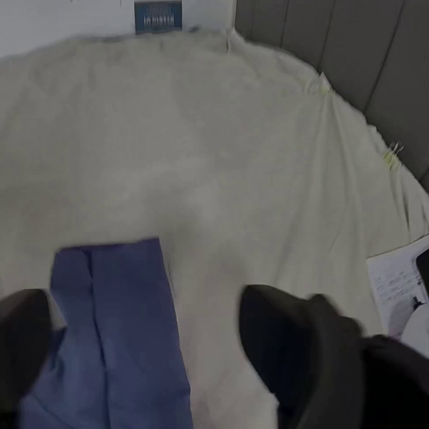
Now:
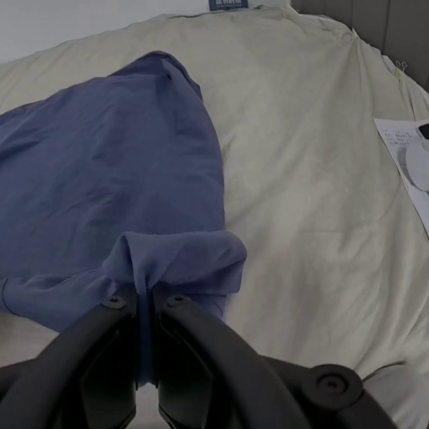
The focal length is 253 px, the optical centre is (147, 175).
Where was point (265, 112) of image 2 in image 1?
[207, 279]
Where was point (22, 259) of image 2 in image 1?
out of view
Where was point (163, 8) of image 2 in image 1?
[80, 27]
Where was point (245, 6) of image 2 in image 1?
[178, 26]
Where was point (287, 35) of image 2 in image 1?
[236, 84]
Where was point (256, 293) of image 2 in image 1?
out of view
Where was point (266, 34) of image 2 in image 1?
[207, 80]
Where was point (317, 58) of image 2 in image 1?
[283, 135]
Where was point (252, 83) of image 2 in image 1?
[187, 201]
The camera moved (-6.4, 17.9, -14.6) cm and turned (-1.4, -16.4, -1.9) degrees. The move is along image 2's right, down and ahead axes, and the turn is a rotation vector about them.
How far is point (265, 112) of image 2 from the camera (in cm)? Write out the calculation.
In image 1: (207, 279)
Lens distortion: too large to triangulate
Estimated depth ≈ 33.1 cm
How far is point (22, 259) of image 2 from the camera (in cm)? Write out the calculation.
In image 1: out of view, so can't triangulate
Estimated depth ≈ 24.0 cm
